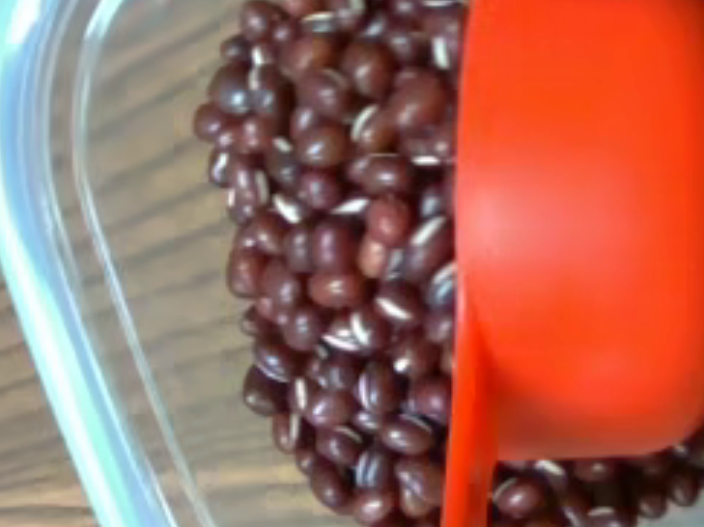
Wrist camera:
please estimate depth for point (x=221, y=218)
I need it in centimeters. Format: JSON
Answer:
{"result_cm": 20.8}
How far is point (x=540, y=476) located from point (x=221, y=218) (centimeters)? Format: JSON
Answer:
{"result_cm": 10.1}
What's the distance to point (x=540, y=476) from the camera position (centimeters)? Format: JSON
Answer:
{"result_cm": 13.3}
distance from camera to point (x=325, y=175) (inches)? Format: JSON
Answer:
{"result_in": 5.1}
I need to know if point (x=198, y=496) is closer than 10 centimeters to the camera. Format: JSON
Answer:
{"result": false}
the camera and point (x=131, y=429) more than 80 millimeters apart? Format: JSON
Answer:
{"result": true}
